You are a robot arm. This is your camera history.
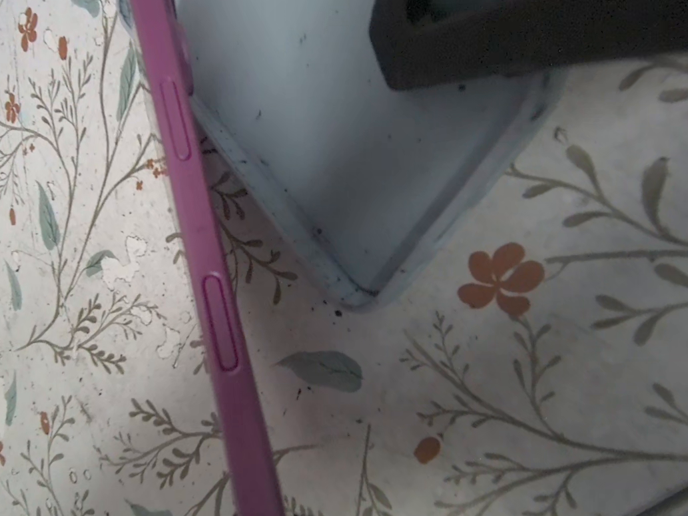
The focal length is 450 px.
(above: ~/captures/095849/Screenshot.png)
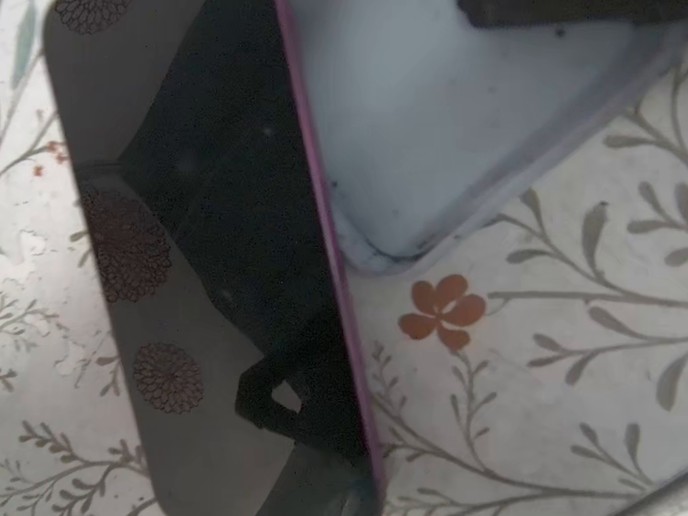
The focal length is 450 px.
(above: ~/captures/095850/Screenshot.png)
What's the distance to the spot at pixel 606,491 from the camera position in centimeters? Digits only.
10.9
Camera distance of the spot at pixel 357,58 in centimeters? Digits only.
11.5
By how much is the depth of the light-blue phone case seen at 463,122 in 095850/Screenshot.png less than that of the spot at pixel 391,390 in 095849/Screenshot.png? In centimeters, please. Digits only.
2.3
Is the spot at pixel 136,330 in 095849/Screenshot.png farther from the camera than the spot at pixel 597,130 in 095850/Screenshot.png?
yes
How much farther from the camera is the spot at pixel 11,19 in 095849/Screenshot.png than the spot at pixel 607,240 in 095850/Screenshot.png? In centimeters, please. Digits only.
9.5
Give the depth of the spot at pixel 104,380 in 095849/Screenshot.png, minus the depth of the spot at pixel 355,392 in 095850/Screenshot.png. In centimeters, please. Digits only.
7.3
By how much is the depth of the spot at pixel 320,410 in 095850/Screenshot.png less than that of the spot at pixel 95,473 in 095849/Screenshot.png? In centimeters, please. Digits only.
7.7
